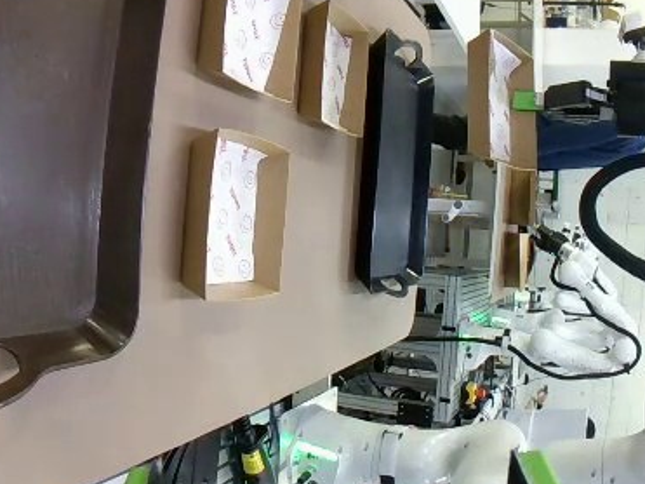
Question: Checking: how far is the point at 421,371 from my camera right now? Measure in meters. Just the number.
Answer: 2.82

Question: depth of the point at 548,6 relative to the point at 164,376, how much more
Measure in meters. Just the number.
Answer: 3.60

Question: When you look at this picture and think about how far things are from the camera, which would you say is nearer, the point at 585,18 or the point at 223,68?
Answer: point at 223,68

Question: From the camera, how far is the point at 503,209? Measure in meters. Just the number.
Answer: 2.44

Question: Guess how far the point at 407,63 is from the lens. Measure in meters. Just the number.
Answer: 1.01

